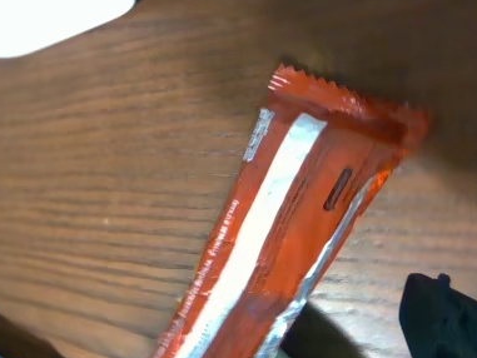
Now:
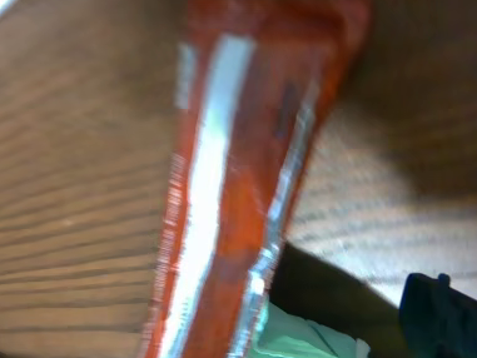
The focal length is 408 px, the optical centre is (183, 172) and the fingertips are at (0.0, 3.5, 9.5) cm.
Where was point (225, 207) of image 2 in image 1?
[266, 255]
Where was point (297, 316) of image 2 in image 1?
out of view
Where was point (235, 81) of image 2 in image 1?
[302, 153]
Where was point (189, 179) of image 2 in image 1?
[239, 222]
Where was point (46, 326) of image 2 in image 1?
[57, 305]
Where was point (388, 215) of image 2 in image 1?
[395, 295]
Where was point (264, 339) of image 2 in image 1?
out of view
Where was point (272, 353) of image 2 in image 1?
out of view
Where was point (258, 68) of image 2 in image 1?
[324, 148]
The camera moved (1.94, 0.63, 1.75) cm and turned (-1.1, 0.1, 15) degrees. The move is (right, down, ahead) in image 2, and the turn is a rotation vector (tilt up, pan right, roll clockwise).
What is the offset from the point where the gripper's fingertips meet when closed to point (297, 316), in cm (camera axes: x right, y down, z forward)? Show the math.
Match in image 1: out of view, so can't triangulate
Depth ≈ 13.8 cm
Right of the camera = (x - centre x) × depth / focal length = (297 - 183) × 13.8 / 408 = 3.9 cm
Down from the camera = (y - centre y) × depth / focal length = (316 - 172) × 13.8 / 408 = 4.9 cm
From the fingertips = (right, down, depth) - fingertips = (3.9, 4.9, 13.8) - (0.0, 3.5, 9.5) = (3.9, 1.4, 4.3) cm
If I closed now, would that point be between the fingertips? no
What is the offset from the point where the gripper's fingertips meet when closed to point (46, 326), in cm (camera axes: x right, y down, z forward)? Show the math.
Match in image 1: (57, 305)
Lens distortion: small
With the camera's turn undone = (57, 305) rotated by (1.1, -0.1, -15) degrees = (95, 324)
Disparity in x = 95 - 46 = 49 px
Pixels from centre = 95 - 183 = -88 px
Depth = (focal length × move right - pixels from centre × move ahead) / disparity = (408 × 1.94 - (-88) × 1.75) / 49 = (791.52 - (-154)) / 49 = 945.52 / 49 = 19.3 cm
Right of the camera = (x - centre x) × depth / focal length = (46 - 183) × 19.3 / 408 = -6.5 cm
Down from the camera = (y - centre y) × depth / focal length = (326 - 172) × 19.3 / 408 = 7.3 cm
From the fingertips = (right, down, depth) - fingertips = (-6.5, 7.3, 19.3) - (0.0, 3.5, 9.5) = (-6.5, 3.8, 9.8) cm
If I closed now, would that point be between the fingertips? no
